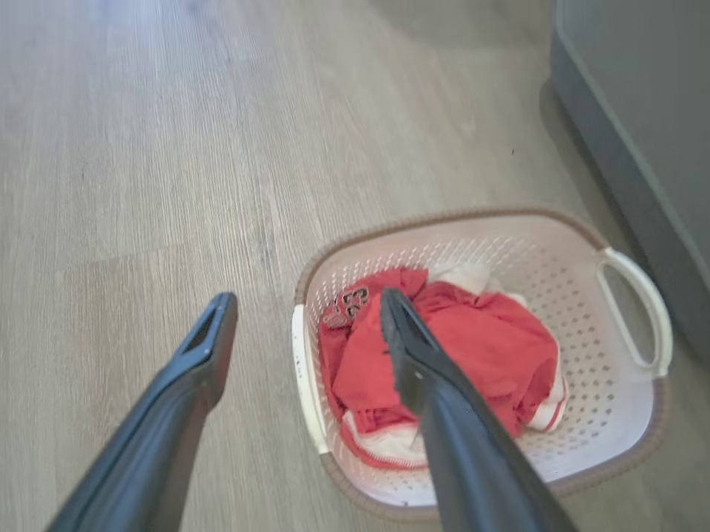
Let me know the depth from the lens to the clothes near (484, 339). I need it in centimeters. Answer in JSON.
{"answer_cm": 39.4}
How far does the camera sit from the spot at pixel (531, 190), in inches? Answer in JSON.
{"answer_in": 21.6}
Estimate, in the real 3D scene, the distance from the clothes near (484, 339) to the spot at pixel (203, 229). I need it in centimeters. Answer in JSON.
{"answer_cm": 37.9}
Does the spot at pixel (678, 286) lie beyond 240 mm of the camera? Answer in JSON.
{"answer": true}
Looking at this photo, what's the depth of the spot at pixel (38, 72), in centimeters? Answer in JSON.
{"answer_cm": 54.6}
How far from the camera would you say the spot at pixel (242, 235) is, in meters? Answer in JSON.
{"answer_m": 0.485}
